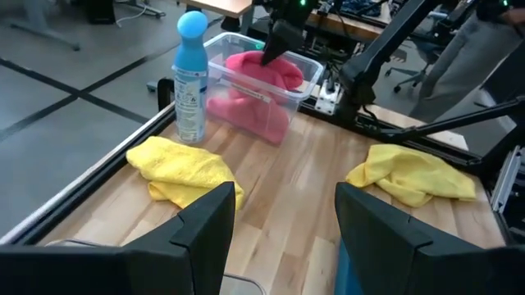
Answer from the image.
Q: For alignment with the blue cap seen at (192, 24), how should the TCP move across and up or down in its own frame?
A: You'd move 124 mm to the left and 98 mm up.
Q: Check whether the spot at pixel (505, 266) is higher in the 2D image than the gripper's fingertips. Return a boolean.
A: False.
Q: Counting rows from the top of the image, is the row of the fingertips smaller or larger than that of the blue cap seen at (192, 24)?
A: The row number is larger for the fingertips.
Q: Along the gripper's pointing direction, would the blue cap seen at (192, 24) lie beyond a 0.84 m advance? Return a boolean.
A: False
